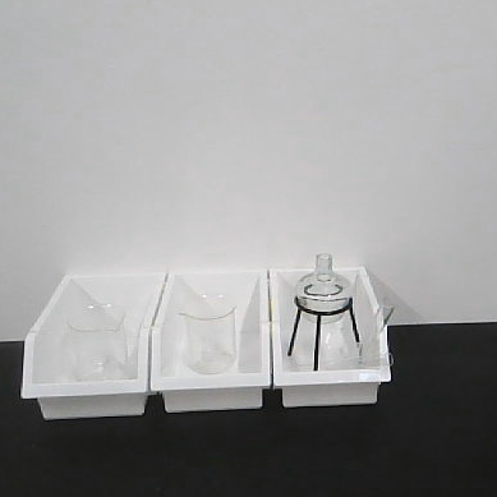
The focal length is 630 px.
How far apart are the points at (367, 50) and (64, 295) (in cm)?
57.3
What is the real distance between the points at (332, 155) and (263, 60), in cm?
16.7
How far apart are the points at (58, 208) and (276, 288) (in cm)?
34.8
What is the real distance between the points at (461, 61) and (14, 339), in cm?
81.5
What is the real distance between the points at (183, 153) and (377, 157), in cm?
28.8
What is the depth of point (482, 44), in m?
0.89
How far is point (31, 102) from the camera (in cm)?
87.6
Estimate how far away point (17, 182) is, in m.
0.92
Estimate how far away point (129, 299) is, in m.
0.99
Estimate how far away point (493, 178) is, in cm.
97.2
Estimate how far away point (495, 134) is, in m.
0.95
